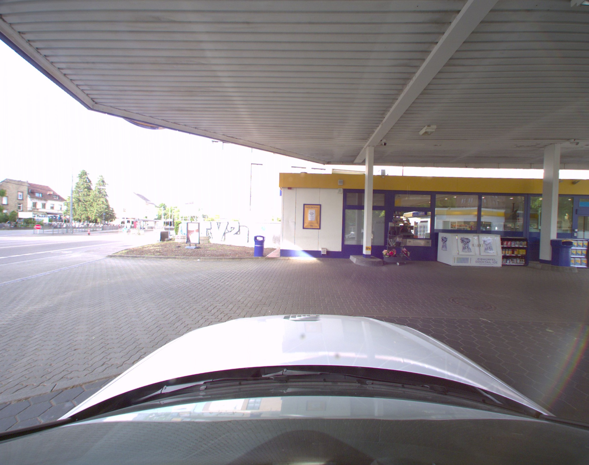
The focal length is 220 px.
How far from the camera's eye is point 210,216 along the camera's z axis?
3860 cm

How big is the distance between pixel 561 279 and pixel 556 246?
7.02ft

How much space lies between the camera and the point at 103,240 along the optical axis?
72.9 feet

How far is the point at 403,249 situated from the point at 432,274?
5.55ft

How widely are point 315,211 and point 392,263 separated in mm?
3604

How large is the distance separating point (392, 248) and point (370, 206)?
192cm

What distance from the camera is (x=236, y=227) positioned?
16576mm

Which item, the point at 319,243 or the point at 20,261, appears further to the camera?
the point at 20,261

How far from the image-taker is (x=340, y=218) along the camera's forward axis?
9329 millimetres

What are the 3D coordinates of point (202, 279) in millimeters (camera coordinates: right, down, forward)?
(-2712, 1360, 6237)

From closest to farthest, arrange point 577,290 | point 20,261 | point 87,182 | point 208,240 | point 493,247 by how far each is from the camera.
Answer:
point 577,290 → point 493,247 → point 20,261 → point 208,240 → point 87,182

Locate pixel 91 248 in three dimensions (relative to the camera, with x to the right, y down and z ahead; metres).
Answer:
(-14.75, 1.22, 15.68)

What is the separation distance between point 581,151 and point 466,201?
4.08m

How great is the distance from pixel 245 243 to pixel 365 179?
402 inches

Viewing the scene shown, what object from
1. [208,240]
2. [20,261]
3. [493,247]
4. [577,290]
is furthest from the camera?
[208,240]

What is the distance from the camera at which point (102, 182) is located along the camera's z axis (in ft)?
213

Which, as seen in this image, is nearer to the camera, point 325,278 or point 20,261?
point 325,278

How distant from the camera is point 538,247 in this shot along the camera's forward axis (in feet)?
28.2

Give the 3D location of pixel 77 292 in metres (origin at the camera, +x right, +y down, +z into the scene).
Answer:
(-5.35, 1.45, 5.33)

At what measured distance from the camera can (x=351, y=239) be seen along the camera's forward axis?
938cm

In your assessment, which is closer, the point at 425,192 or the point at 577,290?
the point at 577,290

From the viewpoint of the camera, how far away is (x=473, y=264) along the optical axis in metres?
8.24

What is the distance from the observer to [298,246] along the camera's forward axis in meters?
9.41
